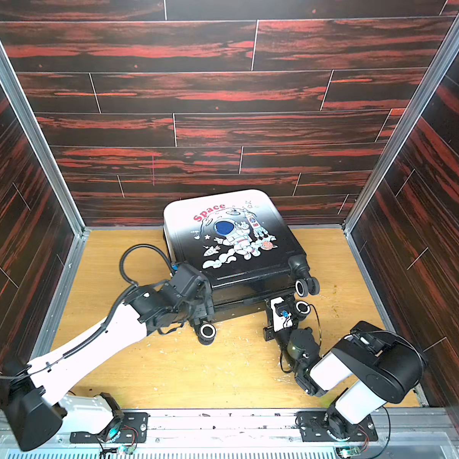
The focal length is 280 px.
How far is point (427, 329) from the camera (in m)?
0.827
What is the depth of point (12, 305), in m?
0.831
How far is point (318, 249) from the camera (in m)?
1.158
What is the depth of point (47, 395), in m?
0.401
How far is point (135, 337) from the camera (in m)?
0.494
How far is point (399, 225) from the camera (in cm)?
94.4
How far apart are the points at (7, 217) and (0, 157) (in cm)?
16.4
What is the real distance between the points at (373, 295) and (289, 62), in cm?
84.8
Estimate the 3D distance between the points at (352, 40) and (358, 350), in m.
0.769
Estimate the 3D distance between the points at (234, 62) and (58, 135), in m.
0.597
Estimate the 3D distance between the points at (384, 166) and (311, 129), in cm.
32.3
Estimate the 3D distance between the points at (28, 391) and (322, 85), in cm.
101.4
